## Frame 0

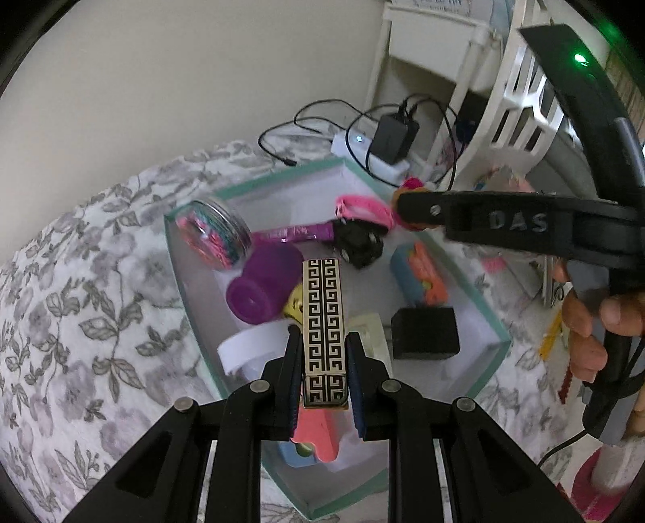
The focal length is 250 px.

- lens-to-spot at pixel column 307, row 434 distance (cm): 14
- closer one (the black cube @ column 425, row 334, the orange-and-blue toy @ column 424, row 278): black cube
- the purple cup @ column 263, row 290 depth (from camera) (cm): 14
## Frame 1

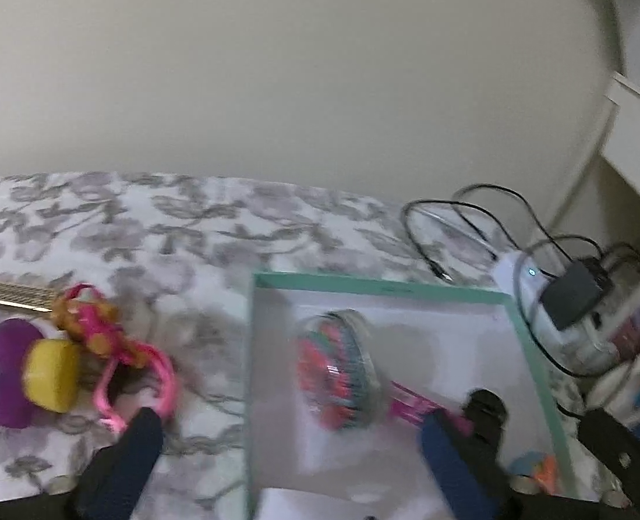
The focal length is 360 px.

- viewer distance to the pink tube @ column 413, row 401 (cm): 21
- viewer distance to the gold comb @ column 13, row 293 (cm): 21
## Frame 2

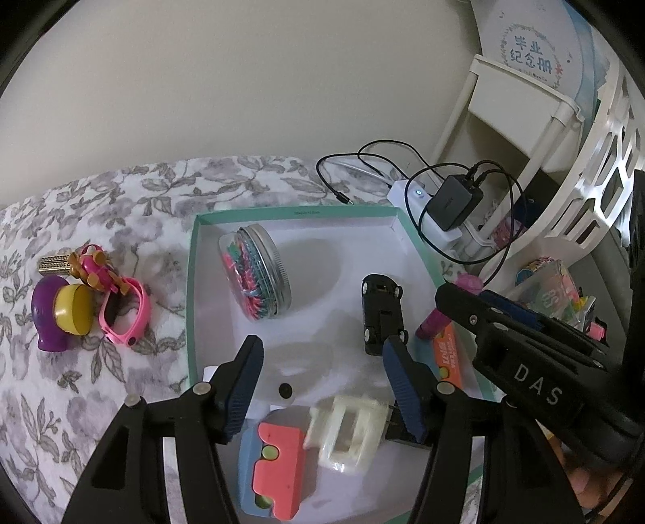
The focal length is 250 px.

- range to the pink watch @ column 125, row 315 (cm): 17
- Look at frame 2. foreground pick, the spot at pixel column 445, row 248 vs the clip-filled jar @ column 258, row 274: clip-filled jar @ column 258, row 274
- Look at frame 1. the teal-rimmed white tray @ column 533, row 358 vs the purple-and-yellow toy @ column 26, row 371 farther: teal-rimmed white tray
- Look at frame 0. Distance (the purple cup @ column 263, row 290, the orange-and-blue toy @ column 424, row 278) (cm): 15
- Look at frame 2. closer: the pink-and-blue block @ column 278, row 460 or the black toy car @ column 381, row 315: pink-and-blue block
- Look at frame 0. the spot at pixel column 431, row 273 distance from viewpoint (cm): 22
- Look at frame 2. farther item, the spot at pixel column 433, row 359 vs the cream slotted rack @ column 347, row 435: spot at pixel column 433, row 359
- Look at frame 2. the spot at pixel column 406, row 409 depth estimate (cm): 8
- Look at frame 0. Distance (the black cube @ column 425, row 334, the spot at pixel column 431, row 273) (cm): 7
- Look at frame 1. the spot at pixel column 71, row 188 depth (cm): 33
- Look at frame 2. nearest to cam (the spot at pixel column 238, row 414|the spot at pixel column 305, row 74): spot at pixel column 238, row 414
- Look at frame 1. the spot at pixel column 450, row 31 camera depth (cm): 32
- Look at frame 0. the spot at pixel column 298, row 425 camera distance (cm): 14
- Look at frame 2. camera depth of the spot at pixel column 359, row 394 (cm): 18
